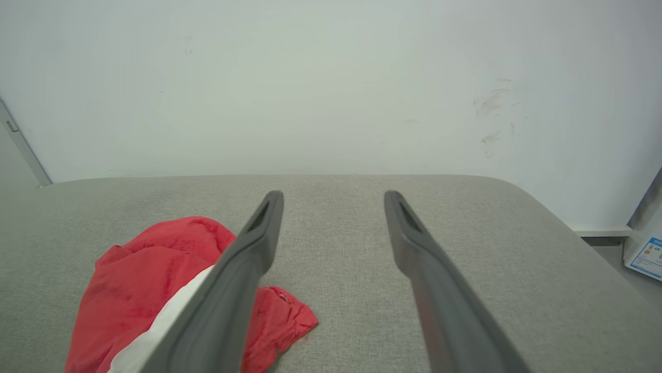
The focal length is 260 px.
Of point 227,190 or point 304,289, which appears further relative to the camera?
point 227,190

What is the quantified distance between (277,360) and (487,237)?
30.4 centimetres

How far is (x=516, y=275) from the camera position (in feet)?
0.943

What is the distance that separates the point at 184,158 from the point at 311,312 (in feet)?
2.201

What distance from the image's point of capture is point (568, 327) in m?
0.235

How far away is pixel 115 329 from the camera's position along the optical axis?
0.200 metres

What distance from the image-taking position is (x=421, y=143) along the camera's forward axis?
65.9cm

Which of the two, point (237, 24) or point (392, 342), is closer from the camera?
point (392, 342)

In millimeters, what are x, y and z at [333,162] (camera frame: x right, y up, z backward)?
(10, 59, -704)

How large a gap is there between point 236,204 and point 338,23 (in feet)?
1.461

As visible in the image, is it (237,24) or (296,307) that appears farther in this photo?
(237,24)

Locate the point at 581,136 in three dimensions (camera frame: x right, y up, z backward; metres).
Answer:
(0.638, 0.119, -0.614)

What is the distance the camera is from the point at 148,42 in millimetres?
596

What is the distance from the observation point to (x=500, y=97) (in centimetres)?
59.0

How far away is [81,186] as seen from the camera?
0.539 meters

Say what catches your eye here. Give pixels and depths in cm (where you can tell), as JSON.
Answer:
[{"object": "garment", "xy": [139, 279], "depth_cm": 22.1}, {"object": "label", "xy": [647, 254]}]

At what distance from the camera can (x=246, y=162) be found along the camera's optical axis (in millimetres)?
725

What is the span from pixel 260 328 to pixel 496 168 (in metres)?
0.705
